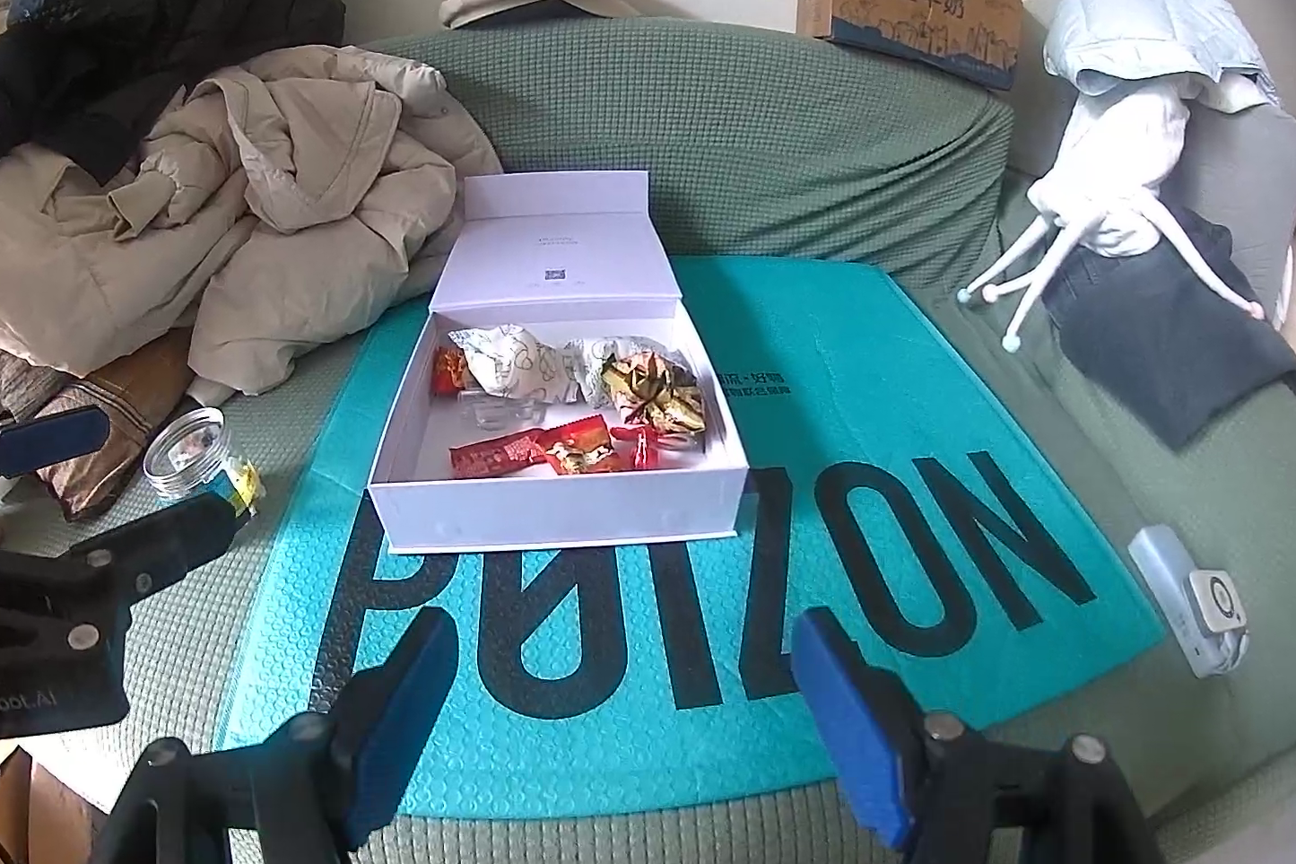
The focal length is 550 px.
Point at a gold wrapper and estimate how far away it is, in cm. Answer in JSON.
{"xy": [651, 388], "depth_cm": 35.2}
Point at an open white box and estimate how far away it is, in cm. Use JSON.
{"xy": [557, 519], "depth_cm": 31.9}
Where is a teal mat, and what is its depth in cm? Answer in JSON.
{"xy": [593, 707], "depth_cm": 26.0}
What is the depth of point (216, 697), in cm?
24.3
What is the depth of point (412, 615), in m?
0.296
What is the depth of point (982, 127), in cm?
51.9
